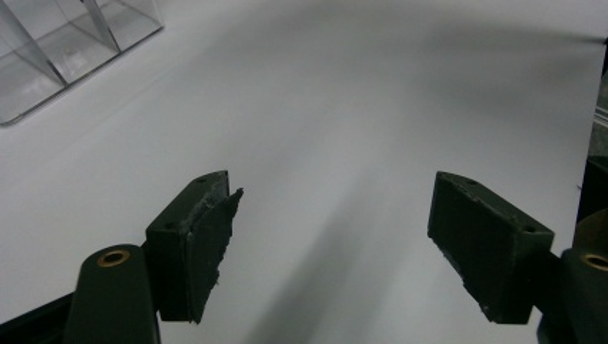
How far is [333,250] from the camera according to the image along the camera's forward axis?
16.4 centimetres

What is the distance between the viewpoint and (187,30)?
0.241 m

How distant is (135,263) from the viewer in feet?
0.213

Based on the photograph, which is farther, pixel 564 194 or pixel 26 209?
pixel 564 194

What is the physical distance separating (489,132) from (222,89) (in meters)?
0.186

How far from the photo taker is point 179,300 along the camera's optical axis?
70 mm

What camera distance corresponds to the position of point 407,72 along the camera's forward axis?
0.776 ft

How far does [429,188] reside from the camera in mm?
188

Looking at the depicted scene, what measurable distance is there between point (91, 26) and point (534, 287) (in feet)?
0.889

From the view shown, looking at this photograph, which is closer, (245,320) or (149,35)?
(245,320)

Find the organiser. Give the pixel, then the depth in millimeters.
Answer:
(65,58), 195 millimeters

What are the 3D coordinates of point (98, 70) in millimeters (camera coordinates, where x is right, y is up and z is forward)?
(-142, 70, 213)

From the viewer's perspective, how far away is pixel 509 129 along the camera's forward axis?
8.50 inches

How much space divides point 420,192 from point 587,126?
147 millimetres

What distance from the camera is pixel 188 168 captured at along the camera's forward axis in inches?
7.15

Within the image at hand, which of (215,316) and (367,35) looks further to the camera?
(367,35)

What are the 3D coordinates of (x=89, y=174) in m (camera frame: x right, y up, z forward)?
(-0.121, -0.001, 0.175)

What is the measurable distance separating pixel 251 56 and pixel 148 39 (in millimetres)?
79
